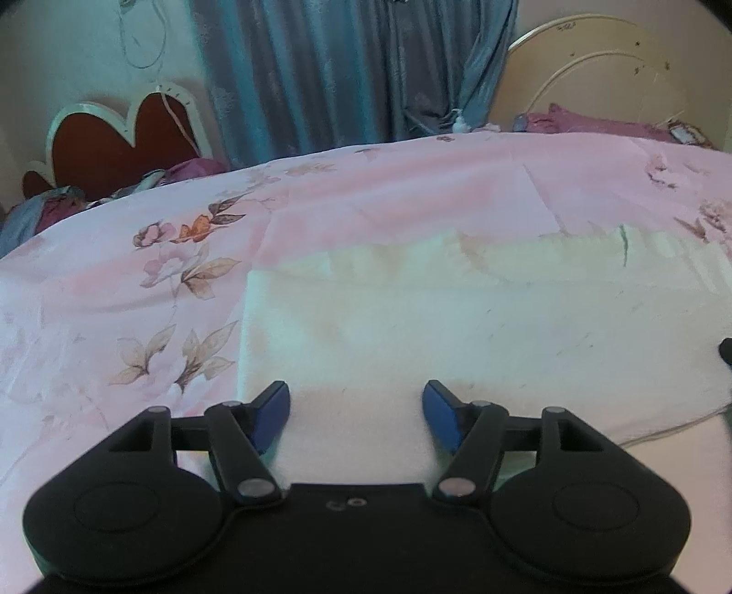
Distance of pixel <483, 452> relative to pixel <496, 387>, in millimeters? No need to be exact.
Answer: 89 mm
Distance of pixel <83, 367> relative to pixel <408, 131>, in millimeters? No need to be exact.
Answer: 1423 mm
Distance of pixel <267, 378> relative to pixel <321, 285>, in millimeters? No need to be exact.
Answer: 74 mm
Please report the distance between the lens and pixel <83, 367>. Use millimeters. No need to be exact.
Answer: 206 mm
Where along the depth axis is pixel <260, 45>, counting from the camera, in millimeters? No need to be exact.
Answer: 1010 mm
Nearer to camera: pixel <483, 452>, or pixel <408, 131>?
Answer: pixel <483, 452>
